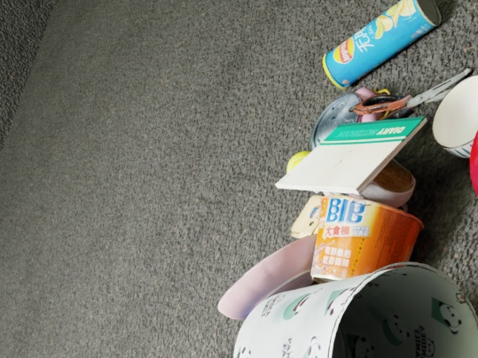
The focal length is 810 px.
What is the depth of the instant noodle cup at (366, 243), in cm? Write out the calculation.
Opposite edges: (315, 235), (418, 235)
True size ≈ 14.2 cm
Size in pixels = 418 - 315 = 103 px
Distance = focal length · true size / size in pixels = 810 · 14.2 / 103 = 111.7 cm
